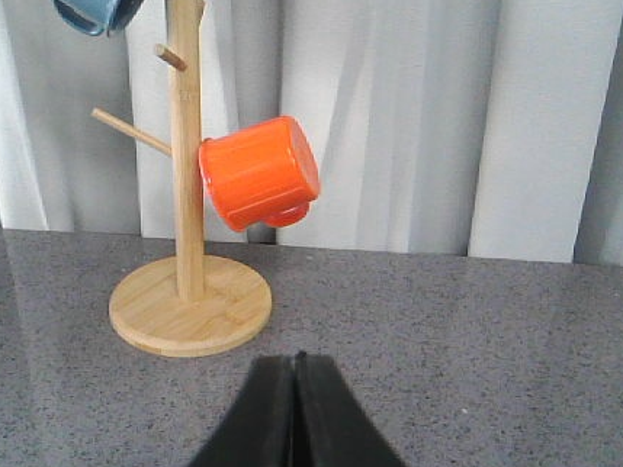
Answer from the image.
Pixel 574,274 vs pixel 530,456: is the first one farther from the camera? yes
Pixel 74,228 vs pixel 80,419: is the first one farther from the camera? yes
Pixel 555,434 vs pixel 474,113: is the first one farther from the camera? no
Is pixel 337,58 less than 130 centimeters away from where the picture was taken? yes
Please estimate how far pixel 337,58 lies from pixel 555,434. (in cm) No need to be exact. 33
